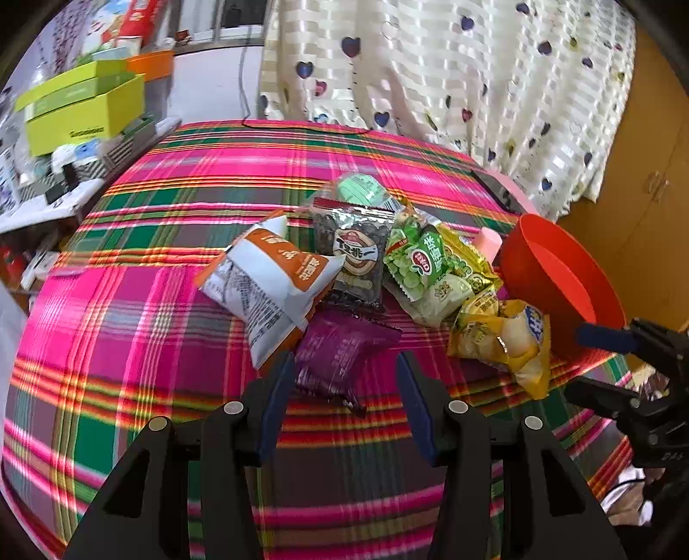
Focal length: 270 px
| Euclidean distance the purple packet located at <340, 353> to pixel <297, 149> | 0.377 metres |
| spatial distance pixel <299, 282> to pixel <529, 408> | 0.210 metres |
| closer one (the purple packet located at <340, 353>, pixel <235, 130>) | The purple packet located at <340, 353> |
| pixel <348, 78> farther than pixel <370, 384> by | 0.373 metres |
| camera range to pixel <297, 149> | 0.394 metres |
